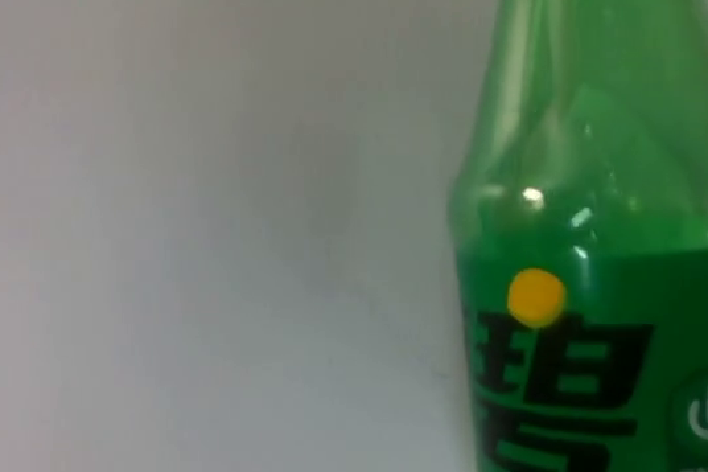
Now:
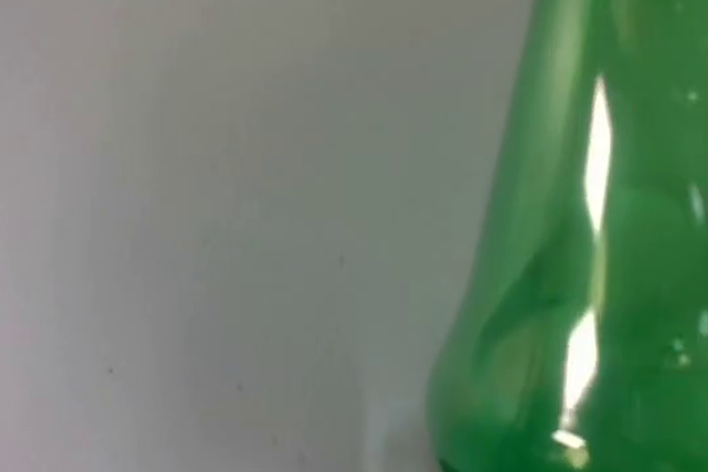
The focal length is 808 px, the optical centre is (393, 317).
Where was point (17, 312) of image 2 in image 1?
[183, 186]
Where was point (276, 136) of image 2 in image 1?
[356, 69]
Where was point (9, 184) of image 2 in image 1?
[183, 100]
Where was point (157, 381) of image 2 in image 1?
[273, 234]
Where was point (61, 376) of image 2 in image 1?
[210, 229]
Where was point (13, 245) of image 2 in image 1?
[183, 140]
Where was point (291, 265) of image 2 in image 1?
[363, 155]
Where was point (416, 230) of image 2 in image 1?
[446, 132]
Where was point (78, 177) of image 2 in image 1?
[227, 96]
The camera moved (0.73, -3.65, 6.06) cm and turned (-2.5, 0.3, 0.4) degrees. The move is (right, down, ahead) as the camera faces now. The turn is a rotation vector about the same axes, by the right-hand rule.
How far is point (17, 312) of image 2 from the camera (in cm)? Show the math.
Match in image 1: (183, 186)
Lens distortion: small
Corrected for the turn = (183, 186) rotated by (2.5, -0.3, -0.4) degrees = (176, 151)
Disparity in y = 151 - 312 = -161 px
Pixels from centre = 151 - 317 = -166 px
Depth = (focal length * move down - pixels from centre * move ahead) / disparity = (808 * (-3.65) - (-166) * 6.06) / (-161) = (-2949.2 - (-1005.96)) / (-161) = -1943.24 / (-161) = 12.1 cm
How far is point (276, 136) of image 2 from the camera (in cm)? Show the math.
Match in image 1: (356, 69)
Lens distortion: small
Corrected for the turn = (356, 69) rotated by (2.5, -0.3, -0.4) degrees = (349, 30)
Disparity in y = 30 - 136 = -106 px
Pixels from centre = 30 - 317 = -287 px
Depth = (focal length * move down - pixels from centre * move ahead) / disparity = (808 * (-3.65) - (-287) * 6.06) / (-106) = (-2949.2 - (-1739.22)) / (-106) = -1209.98 / (-106) = 11.4 cm
